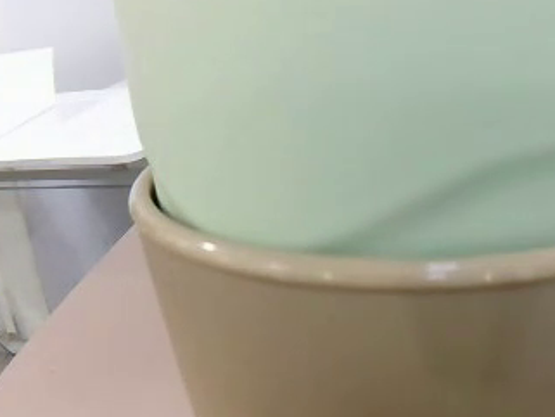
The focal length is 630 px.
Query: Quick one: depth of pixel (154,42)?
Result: Approx. 6.6 cm.
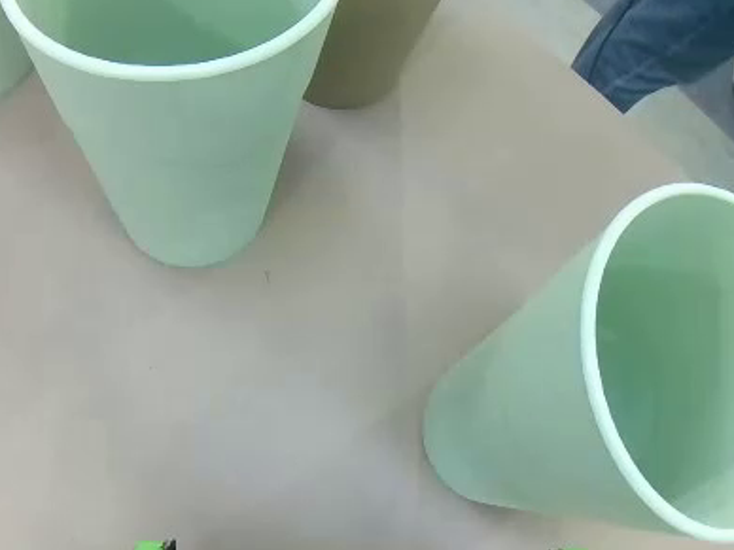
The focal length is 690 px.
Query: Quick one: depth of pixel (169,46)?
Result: Approx. 24.2 cm.
